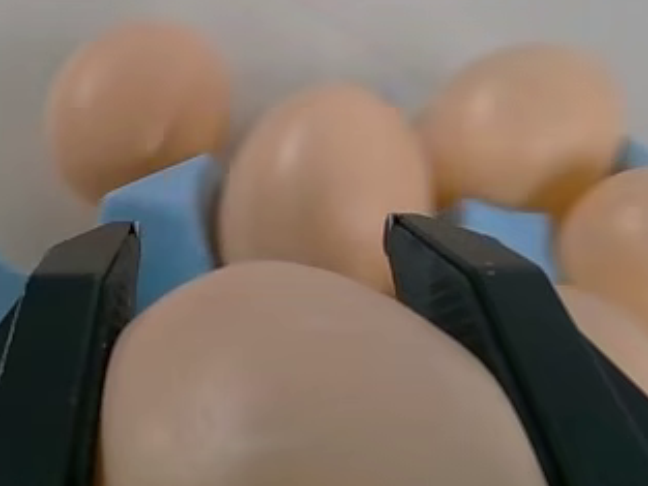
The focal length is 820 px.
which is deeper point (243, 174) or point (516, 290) point (243, 174)
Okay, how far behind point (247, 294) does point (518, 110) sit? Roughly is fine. about 0.10 metres
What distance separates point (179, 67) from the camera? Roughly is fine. about 0.18 metres
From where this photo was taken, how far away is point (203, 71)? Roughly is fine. about 0.18 metres
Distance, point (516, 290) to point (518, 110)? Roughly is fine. about 0.10 metres
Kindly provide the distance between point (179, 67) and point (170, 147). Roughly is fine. about 0.02 metres
